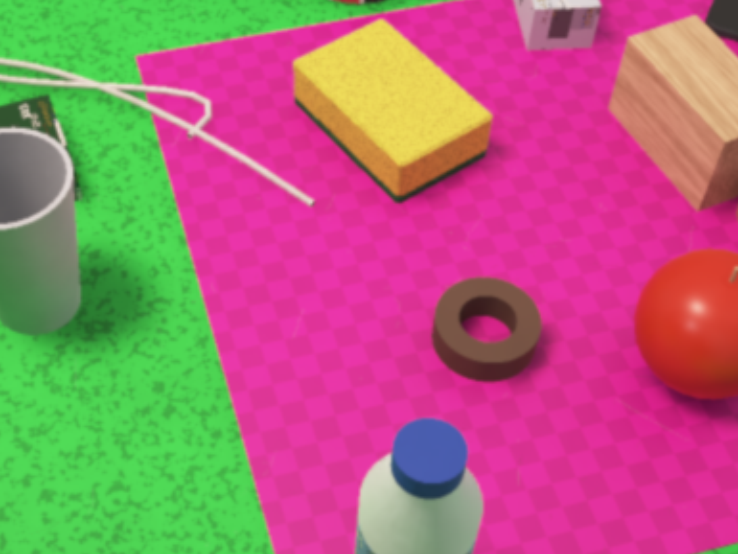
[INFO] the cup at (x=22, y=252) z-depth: 616 millimeters
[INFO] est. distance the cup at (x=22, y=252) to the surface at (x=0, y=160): 63 millimeters
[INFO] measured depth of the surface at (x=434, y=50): 842 millimeters
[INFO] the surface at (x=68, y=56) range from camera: 827 millimeters
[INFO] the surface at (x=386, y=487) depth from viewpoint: 500 millimeters
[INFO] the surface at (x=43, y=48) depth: 830 millimeters
